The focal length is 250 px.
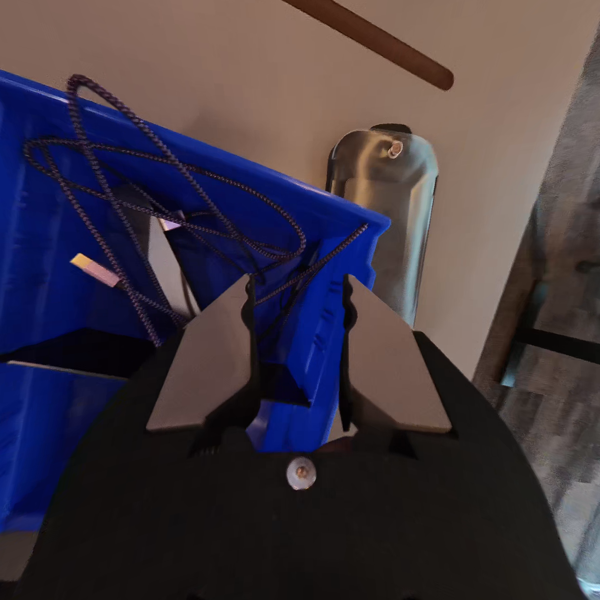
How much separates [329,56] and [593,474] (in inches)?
104.69

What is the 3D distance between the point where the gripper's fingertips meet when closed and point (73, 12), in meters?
0.27

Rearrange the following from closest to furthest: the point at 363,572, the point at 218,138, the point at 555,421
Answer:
the point at 363,572, the point at 218,138, the point at 555,421

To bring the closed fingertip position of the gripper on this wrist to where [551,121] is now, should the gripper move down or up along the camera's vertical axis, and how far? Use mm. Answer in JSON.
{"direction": "up", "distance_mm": 191}

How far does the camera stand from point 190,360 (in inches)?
3.12

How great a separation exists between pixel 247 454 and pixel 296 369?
183mm

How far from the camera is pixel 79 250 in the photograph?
7.41 inches

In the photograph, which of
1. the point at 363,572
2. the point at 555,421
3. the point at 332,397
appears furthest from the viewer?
the point at 555,421

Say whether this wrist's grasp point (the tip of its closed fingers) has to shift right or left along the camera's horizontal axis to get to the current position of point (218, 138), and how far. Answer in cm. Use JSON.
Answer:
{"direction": "left", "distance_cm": 7.2}

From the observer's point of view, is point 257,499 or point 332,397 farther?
point 332,397

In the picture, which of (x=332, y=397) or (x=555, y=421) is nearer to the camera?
(x=332, y=397)

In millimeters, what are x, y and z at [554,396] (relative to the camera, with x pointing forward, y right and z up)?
(1426, 1443, -544)

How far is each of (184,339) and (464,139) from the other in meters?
0.34

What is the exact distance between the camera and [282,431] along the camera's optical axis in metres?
0.23

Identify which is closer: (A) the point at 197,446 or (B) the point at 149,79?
(A) the point at 197,446

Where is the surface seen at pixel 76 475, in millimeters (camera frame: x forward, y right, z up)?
(52, -47, -37)

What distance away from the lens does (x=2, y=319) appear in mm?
146

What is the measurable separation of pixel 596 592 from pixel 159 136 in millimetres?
3426

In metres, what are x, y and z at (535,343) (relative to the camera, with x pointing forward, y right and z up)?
(1.205, 1.128, -0.209)

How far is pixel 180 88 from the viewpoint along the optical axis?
8.28 inches

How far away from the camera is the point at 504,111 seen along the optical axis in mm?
276

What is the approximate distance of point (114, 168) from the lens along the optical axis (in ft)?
0.60

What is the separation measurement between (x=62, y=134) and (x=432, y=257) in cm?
32.3

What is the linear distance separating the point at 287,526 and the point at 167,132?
159 mm

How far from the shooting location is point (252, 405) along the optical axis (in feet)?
0.24

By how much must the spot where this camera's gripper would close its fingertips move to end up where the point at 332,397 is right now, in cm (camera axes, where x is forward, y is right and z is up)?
(2.1, 2.3, -8.1)

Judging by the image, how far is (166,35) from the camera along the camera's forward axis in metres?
0.20
